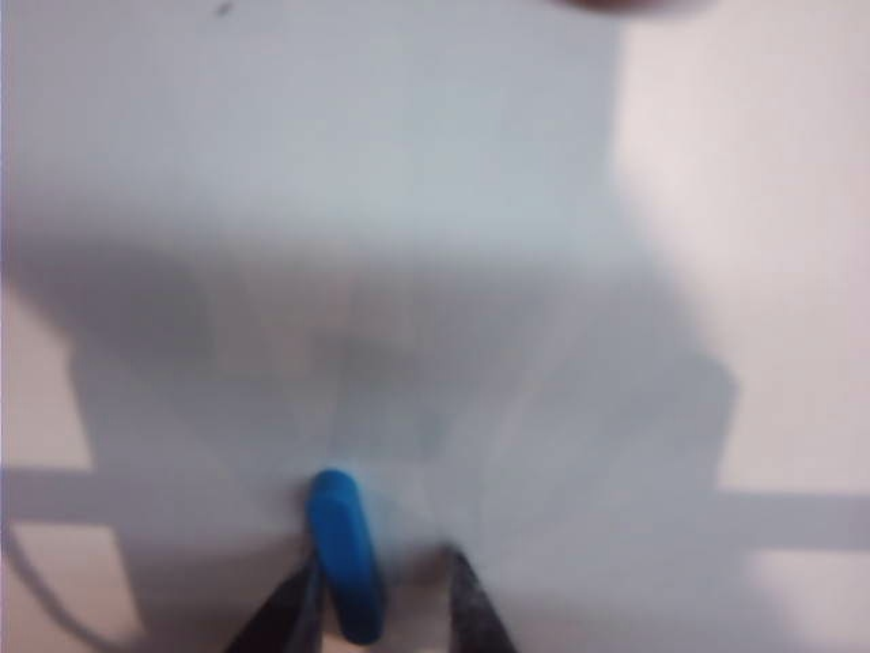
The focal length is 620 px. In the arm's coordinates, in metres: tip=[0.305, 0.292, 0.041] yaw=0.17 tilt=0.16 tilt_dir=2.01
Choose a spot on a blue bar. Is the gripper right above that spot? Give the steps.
Blue bar: at (343, 551)
Where the gripper would land: (385, 565)
Gap right in the image ~ -0.006 m
Gap up in the image ~ 0.006 m
Image right, in the arm's axes = (cos(yaw), sin(yaw)) = (cos(0.17), sin(0.17)) = (0.986, 0.169)
Image up, in the arm's axes = (-sin(yaw), cos(yaw)) = (-0.169, 0.986)
Move = gap right * image right + gap up * image up = -0.006 * (0.986, 0.169) + 0.006 * (-0.169, 0.986) = (-0.007, 0.005) m
New position = tip + move = (0.305, 0.292) + (-0.007, 0.005) = (0.298, 0.297) m
Distance to move = sqrt((-0.007)**2 + 0.005**2) = 0.009 m
Lined up (within 0.02 m)? 0.009 < 0.02, so yes
